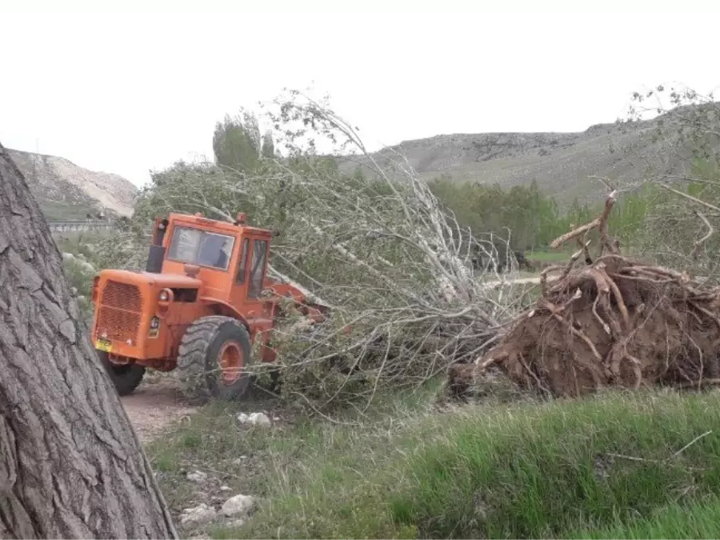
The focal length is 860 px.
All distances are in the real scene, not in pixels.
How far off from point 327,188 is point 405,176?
110 centimetres

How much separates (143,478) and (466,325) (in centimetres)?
670

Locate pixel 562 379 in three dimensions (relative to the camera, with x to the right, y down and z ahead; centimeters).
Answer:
(168, 91, 706)

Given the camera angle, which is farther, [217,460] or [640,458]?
[217,460]

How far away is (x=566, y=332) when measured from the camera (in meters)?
7.04

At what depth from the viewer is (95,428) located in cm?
255

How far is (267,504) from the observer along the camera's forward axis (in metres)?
5.69

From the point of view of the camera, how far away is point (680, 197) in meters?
9.09

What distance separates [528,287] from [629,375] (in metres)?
3.08

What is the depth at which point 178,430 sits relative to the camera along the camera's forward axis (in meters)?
8.59

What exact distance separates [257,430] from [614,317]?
3.74 metres

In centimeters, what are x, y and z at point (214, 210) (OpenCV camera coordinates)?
(-205, -85, 1244)

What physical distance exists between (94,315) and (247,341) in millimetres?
1718

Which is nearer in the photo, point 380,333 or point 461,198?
point 380,333

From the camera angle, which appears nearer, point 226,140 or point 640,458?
point 640,458

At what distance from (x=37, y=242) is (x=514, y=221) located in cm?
2495

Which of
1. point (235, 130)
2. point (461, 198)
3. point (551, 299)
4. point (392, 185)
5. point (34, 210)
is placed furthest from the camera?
point (461, 198)

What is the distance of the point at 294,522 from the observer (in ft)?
16.2

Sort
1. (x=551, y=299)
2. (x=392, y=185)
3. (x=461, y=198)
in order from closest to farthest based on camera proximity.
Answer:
(x=551, y=299), (x=392, y=185), (x=461, y=198)

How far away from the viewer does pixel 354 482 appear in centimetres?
553

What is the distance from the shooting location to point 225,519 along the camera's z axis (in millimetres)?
5936

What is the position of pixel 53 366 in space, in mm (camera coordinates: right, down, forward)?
(-853, 268, 2477)

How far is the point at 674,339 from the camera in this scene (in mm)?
6825
